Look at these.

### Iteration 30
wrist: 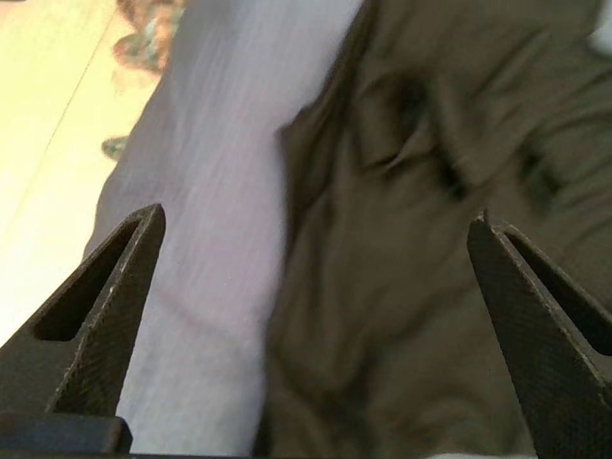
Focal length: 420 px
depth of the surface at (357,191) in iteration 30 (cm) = 27.7

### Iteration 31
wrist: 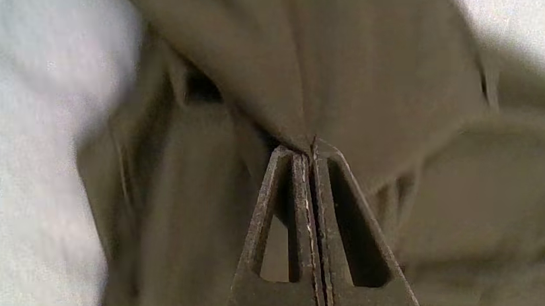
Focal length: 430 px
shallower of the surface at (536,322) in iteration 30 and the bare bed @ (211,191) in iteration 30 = surface at (536,322) in iteration 30

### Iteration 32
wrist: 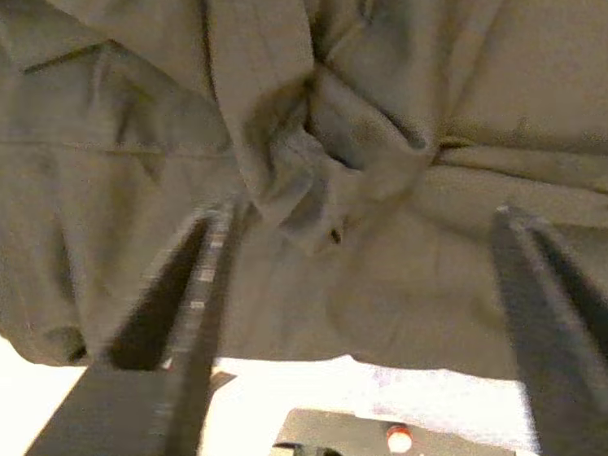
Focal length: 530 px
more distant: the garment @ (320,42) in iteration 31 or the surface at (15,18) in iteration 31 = garment @ (320,42) in iteration 31
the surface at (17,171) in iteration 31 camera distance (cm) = 19.1
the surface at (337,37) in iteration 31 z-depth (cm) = 23.9
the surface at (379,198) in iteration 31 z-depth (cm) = 26.5
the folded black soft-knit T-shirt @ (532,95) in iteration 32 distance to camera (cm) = 20.3
